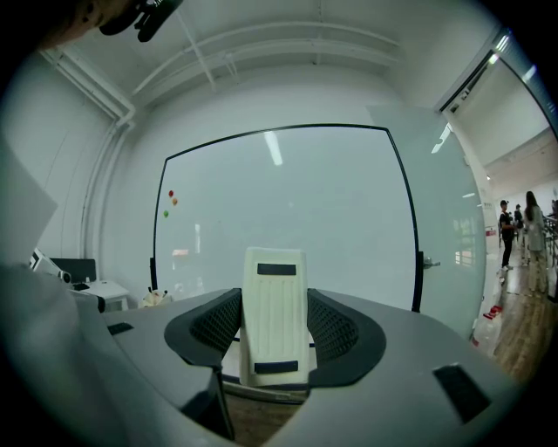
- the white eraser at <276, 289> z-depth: 10 cm
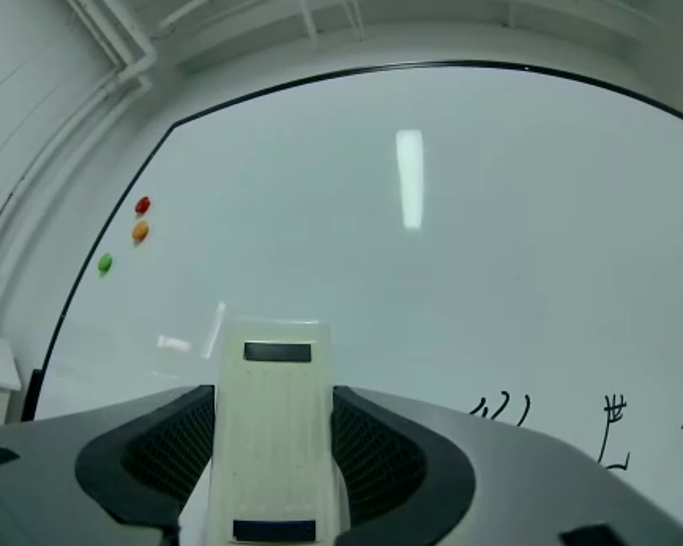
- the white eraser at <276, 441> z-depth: 9 cm
